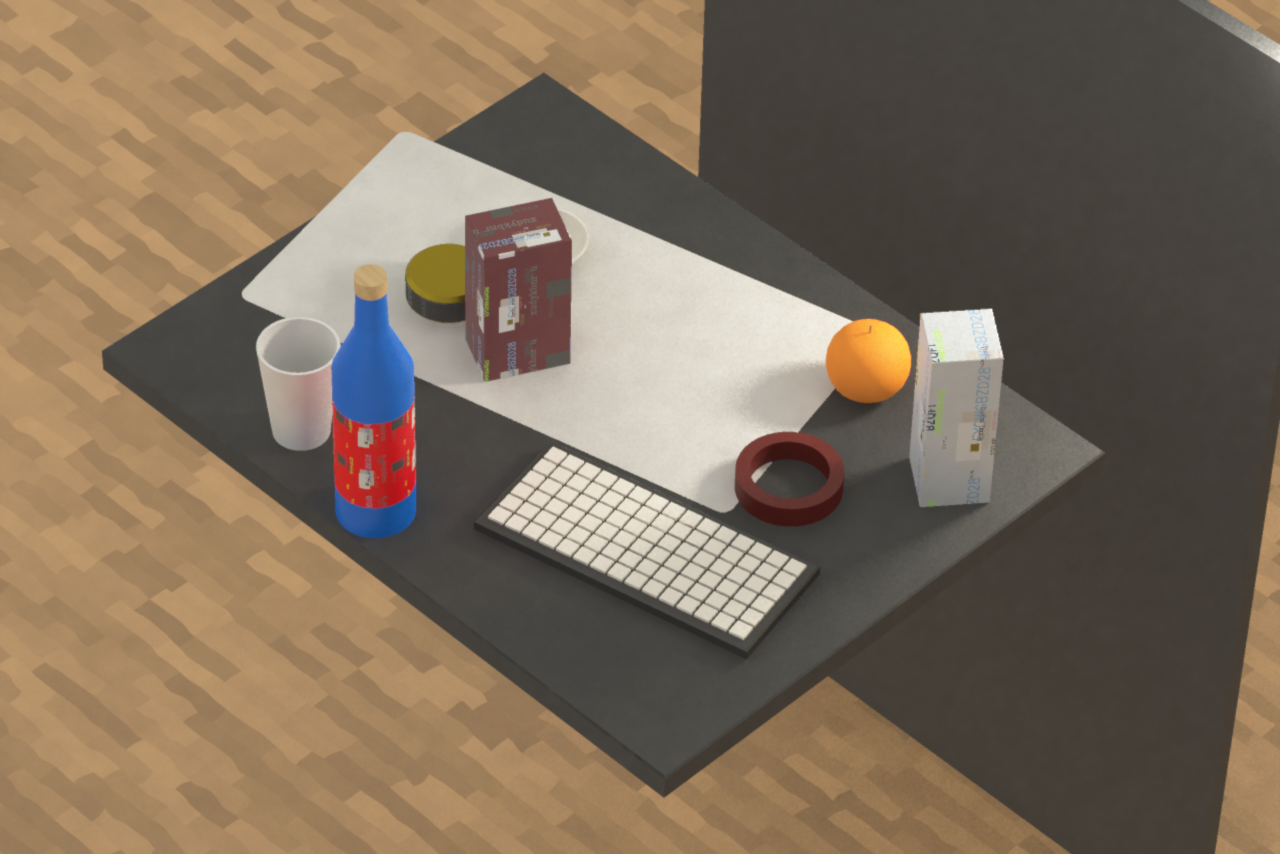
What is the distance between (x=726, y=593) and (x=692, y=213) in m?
0.54

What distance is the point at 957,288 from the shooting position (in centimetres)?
542.9

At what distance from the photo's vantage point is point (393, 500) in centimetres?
481.9

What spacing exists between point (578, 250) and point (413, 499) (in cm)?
39.2

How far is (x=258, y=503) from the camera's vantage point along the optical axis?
6182 mm

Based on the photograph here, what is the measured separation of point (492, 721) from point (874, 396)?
3.685 feet

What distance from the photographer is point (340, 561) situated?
6.12 m

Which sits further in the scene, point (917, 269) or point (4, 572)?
point (4, 572)

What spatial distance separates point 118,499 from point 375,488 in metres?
1.43

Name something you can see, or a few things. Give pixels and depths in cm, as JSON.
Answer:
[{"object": "cup", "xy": [298, 380], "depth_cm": 484.7}]

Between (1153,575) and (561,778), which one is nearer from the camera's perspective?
(1153,575)

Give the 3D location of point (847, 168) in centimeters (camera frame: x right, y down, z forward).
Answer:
(21.9, -27.3, 546.5)

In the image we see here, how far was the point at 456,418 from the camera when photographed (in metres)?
4.96

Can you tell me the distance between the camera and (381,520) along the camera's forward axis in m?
4.83

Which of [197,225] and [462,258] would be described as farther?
[197,225]

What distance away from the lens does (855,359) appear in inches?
194.40

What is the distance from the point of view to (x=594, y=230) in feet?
16.92

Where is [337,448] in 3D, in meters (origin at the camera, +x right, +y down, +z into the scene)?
(-0.280, 0.020, 4.792)
